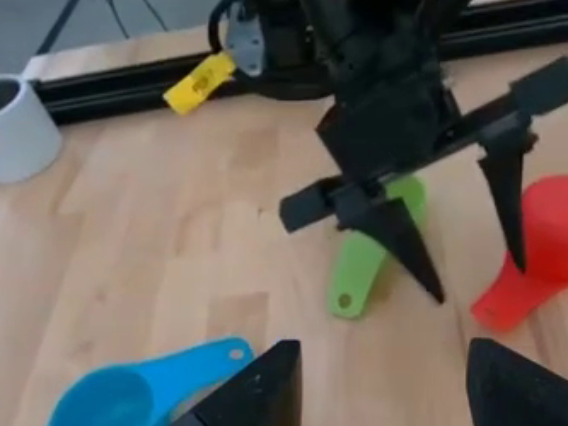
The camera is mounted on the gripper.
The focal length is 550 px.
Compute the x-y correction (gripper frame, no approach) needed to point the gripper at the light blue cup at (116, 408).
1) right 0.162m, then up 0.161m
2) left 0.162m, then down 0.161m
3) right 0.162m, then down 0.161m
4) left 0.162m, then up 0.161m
2)
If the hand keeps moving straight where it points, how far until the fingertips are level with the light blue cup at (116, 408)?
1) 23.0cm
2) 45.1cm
1)
